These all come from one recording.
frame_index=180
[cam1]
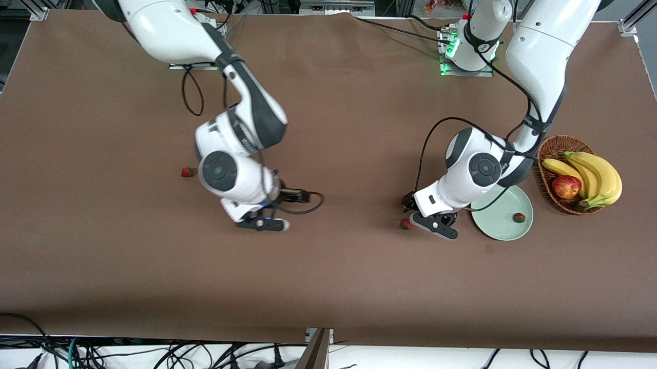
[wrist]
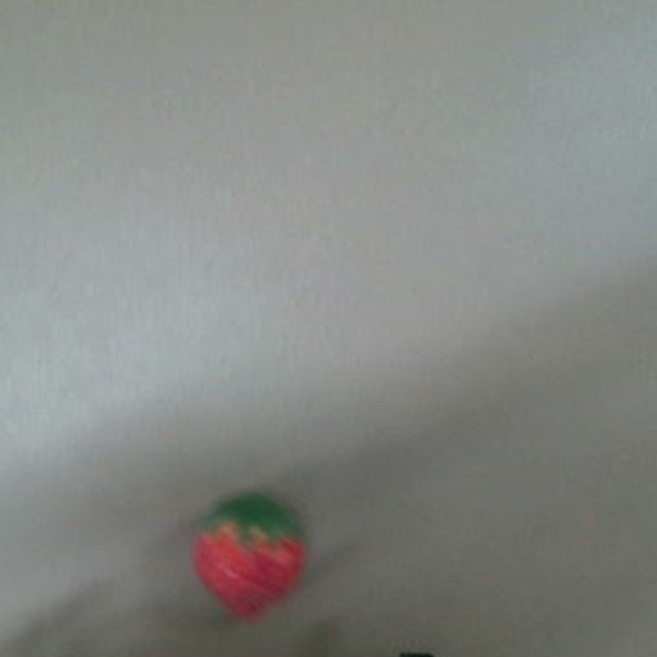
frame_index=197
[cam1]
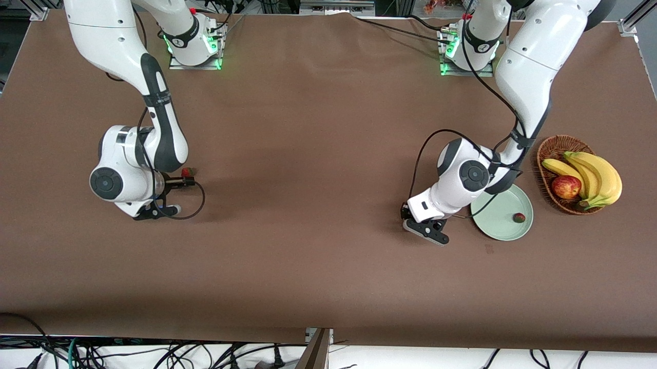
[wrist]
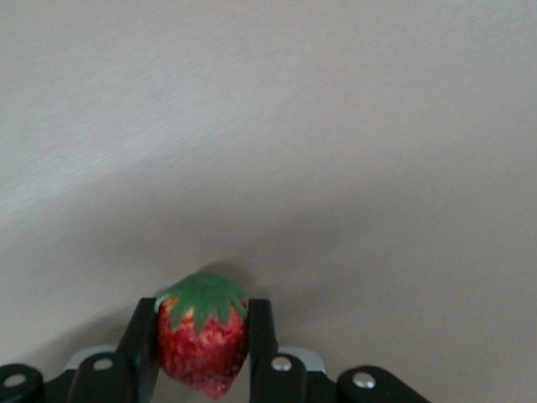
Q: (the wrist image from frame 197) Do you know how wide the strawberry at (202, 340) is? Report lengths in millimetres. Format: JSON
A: {"estimate_mm": 26}
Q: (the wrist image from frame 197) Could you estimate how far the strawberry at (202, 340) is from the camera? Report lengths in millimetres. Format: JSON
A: {"estimate_mm": 131}
